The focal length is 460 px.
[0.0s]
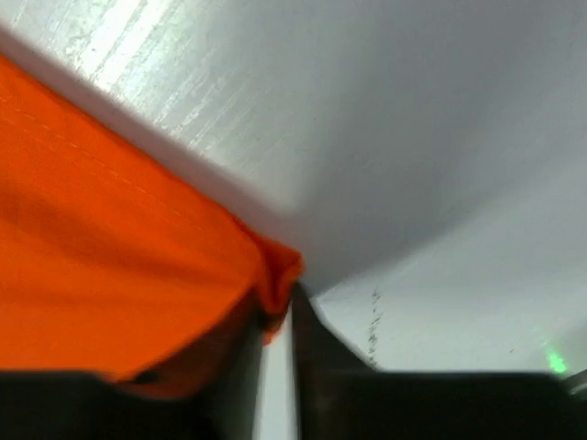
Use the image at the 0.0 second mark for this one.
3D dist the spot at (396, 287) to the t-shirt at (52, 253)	11.0 centimetres
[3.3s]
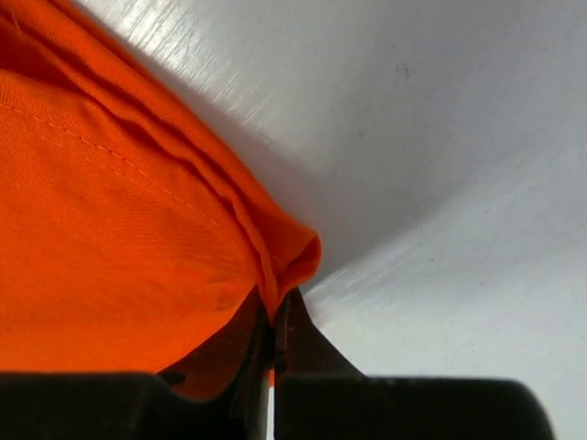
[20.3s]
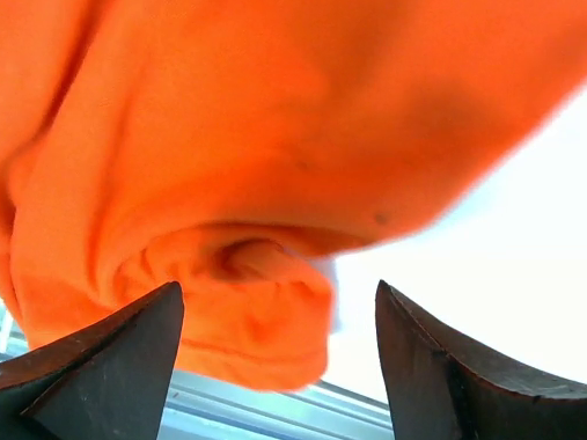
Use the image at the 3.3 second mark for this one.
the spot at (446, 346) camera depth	16.1 centimetres
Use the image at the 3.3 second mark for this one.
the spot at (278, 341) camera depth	9.5 centimetres
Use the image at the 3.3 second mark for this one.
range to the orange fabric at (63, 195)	12.9 centimetres
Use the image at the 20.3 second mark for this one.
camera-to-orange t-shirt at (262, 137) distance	15.7 centimetres
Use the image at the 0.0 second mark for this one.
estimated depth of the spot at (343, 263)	14.0 centimetres
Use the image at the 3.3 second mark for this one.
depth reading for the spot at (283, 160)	12.1 centimetres
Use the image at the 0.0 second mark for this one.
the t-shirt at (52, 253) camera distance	14.3 centimetres
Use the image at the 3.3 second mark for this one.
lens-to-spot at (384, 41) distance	10.2 centimetres
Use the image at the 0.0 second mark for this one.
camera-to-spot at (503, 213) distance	12.5 centimetres
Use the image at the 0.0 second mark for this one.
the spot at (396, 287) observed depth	14.5 centimetres
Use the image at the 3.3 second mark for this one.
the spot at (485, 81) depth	10.6 centimetres
